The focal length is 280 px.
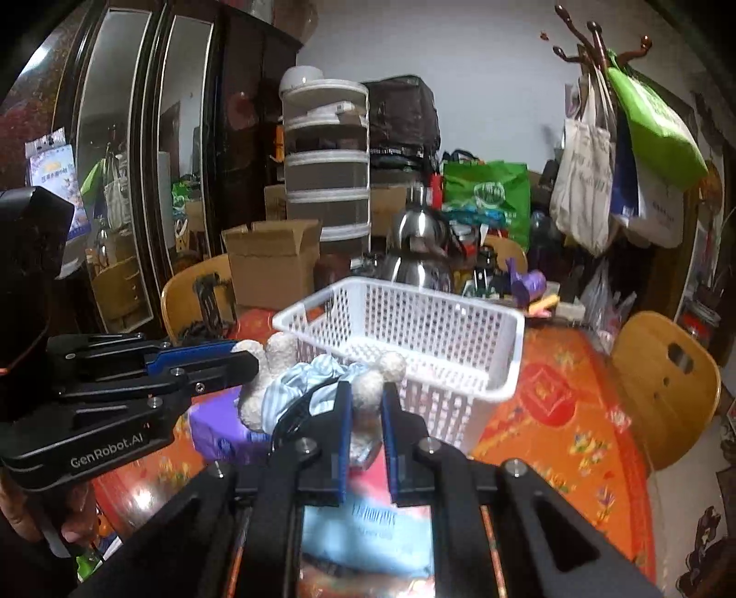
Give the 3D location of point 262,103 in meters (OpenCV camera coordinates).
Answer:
(-0.500, -1.053, 1.036)

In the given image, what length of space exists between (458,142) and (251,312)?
1273 millimetres

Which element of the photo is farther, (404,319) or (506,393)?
(404,319)

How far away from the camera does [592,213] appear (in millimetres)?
575

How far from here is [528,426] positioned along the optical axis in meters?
0.33

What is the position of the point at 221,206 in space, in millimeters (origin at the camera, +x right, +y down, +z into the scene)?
(-582, -450, 990)

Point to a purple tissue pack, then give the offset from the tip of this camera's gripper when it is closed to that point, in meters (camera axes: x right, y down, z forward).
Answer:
[215,433], offset (-0.145, 0.077, 0.102)

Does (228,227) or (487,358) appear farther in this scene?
(228,227)

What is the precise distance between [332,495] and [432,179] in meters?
1.31

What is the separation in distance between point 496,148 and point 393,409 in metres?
1.51

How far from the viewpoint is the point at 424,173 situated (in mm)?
1011

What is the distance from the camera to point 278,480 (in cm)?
6.3

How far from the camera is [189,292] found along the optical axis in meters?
0.66

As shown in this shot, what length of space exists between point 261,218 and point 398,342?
1.06 metres

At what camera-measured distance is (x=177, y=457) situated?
0.924ft

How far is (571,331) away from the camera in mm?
549

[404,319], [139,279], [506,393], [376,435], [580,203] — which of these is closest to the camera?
[376,435]

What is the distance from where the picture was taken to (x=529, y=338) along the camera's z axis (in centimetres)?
53.2
